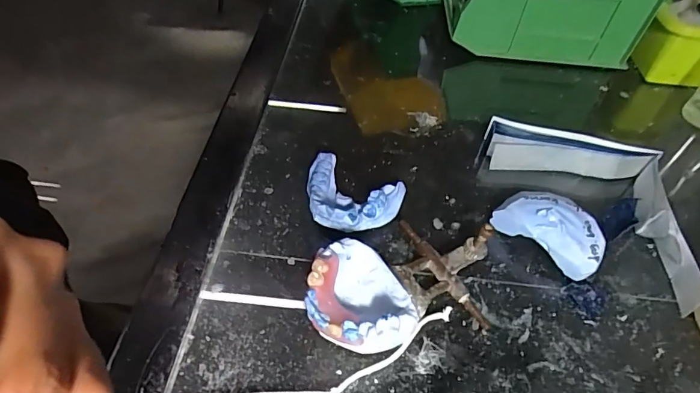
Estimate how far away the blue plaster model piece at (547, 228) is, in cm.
26.8
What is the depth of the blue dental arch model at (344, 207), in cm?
27.6
